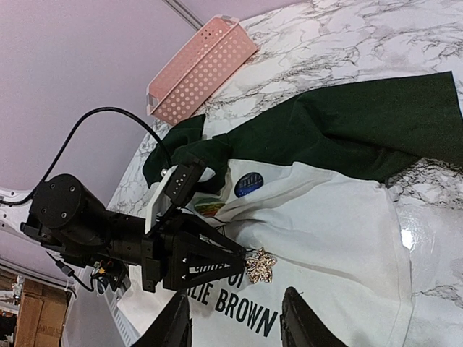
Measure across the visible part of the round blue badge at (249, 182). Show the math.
Physical size: about 4.2 cm
Edges: (234, 190), (262, 176)
Apparent size = sqrt((262 - 234)^2 + (190 - 176)^2) = 31 px
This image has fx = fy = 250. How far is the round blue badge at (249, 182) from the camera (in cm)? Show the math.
Distance from the camera = focal length * physical size / apparent size = 250 * 4.2 / 31 = 33.9 cm
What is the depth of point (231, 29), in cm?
45.3
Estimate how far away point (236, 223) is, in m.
0.31
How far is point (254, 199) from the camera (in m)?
0.29
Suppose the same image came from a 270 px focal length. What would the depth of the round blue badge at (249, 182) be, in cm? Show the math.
Distance from the camera = focal length * physical size / apparent size = 270 * 4.2 / 31 = 36.6 cm
